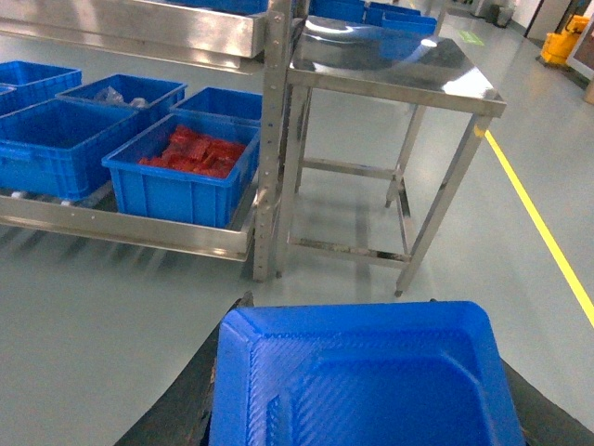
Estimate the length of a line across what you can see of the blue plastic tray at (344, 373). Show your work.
Physical size ≈ 4.9 cm
Edges: (217, 373), (504, 373)
Size in pixels = 504 − 217 = 287 px
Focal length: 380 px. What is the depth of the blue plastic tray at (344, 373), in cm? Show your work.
Distance from the camera = focal length × physical size / size in pixels = 380 × 4.9 / 287 = 6.5 cm
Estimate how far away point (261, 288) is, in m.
1.39
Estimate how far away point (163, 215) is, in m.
1.07
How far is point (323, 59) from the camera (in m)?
1.00
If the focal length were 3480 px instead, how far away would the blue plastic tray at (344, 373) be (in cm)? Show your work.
Distance from the camera = focal length × physical size / size in pixels = 3480 × 4.9 / 287 = 59.4 cm
